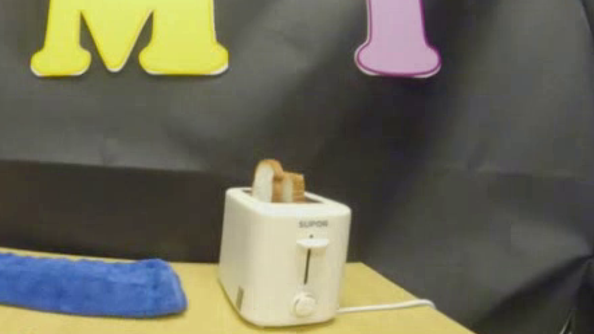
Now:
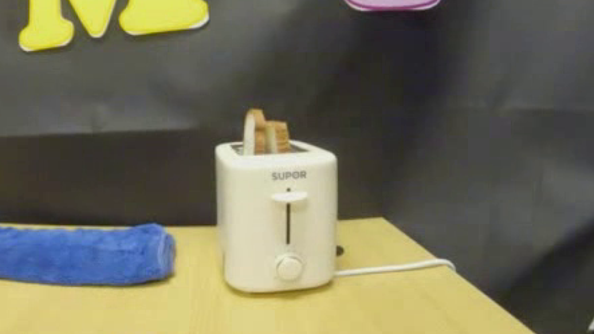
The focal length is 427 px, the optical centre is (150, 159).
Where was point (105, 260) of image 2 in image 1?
[120, 293]
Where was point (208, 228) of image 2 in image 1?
[208, 265]
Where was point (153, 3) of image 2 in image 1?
[175, 45]
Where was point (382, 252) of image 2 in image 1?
[371, 293]
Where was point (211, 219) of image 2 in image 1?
[212, 257]
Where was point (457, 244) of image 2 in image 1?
[431, 287]
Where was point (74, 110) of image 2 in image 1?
[82, 140]
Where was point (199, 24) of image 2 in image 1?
[217, 71]
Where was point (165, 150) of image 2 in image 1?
[170, 189]
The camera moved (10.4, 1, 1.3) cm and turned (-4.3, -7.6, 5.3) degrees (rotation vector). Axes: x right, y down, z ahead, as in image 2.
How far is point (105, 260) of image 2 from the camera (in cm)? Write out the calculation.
Same point in image 1: (120, 293)
Lens distortion: too large to triangulate
Depth by eye ≈ 53.7 cm
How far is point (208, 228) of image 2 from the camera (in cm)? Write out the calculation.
Same point in image 1: (208, 265)
Lens distortion: too large to triangulate
Depth by eye ≈ 69.2 cm
